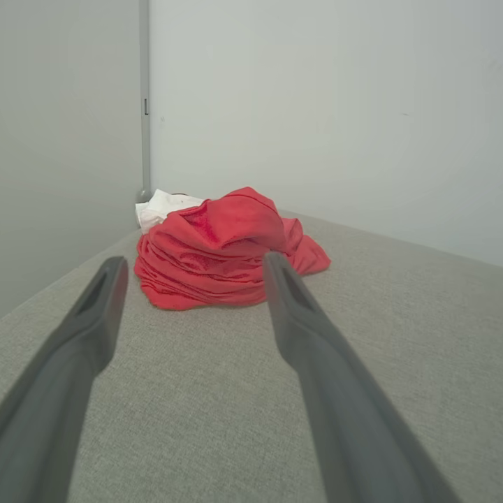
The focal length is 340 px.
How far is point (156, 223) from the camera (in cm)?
39.3
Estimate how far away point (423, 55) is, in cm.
55.7
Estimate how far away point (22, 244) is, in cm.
65.2
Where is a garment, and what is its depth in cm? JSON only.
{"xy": [220, 252], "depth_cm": 29.6}
